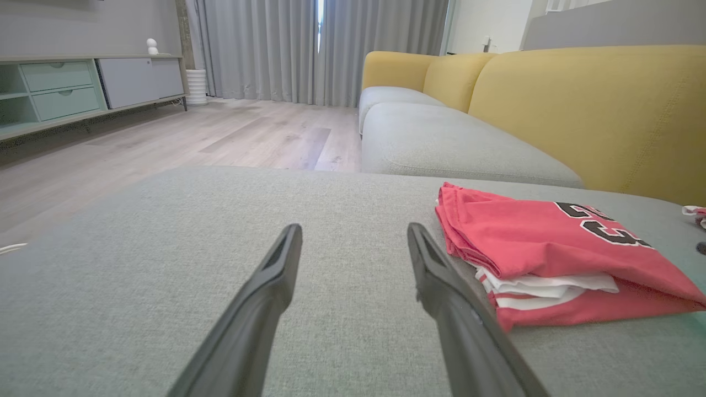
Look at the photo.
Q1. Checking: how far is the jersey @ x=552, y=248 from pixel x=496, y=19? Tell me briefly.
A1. Best guess: 240.3 cm.

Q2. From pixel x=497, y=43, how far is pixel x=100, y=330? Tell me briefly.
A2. Just about 243.7 cm.

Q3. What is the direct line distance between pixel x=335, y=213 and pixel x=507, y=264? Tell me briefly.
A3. Estimated: 18.7 cm.

